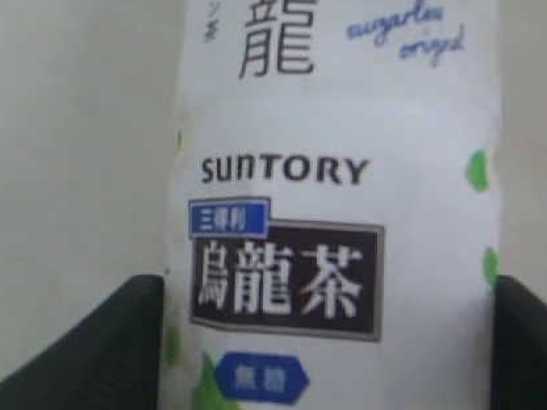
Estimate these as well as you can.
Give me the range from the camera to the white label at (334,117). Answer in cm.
9.2
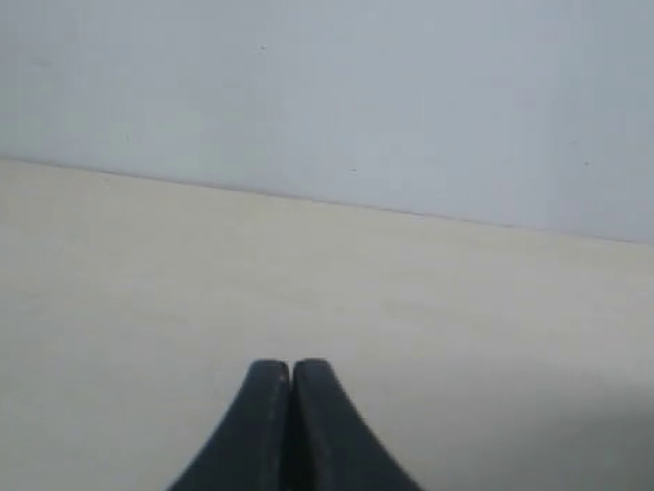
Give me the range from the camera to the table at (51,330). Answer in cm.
56.9
